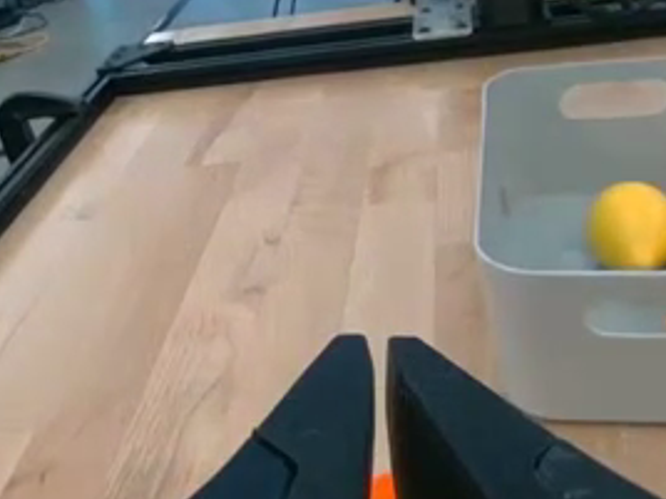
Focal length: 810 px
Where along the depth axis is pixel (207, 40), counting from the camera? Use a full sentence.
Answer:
The distance between the lens and pixel (207, 40) is 77.5 centimetres.
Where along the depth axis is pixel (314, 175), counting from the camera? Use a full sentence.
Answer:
The distance between the lens and pixel (314, 175) is 55.0 centimetres.
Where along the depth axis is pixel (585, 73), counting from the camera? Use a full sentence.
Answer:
The distance between the lens and pixel (585, 73) is 43.4 centimetres.
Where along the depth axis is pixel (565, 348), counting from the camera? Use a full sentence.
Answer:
The distance between the lens and pixel (565, 348) is 30.6 centimetres.
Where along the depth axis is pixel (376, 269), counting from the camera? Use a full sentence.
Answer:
The distance between the lens and pixel (376, 269) is 44.5 centimetres.
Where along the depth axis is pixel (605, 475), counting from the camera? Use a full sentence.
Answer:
The distance between the lens and pixel (605, 475) is 6.8 centimetres.
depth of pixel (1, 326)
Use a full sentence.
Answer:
The estimated depth of pixel (1, 326) from the camera is 45.6 centimetres.
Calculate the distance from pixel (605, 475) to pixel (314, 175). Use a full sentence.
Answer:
Pixel (605, 475) and pixel (314, 175) are 48.8 centimetres apart.
